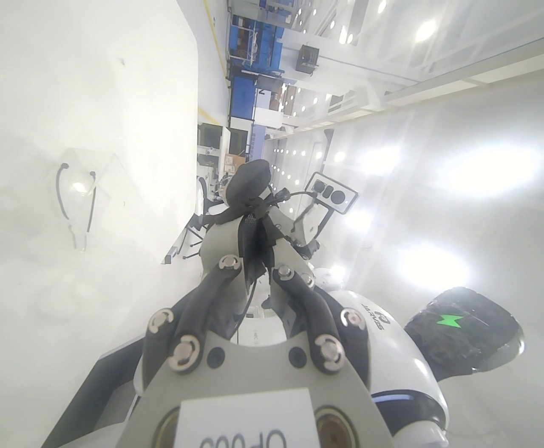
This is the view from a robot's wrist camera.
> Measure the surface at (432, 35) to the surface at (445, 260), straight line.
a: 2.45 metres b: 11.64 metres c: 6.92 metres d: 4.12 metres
d
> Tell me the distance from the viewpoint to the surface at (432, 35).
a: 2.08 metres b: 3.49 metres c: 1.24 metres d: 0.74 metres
b
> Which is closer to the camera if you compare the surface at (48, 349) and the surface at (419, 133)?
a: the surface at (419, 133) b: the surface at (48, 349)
b
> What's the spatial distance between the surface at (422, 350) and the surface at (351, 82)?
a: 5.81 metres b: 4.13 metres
a
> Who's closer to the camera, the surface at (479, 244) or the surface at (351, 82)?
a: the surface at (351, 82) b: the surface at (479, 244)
b
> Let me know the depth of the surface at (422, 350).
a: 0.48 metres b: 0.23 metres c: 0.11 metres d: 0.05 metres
a
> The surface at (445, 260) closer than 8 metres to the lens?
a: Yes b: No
a
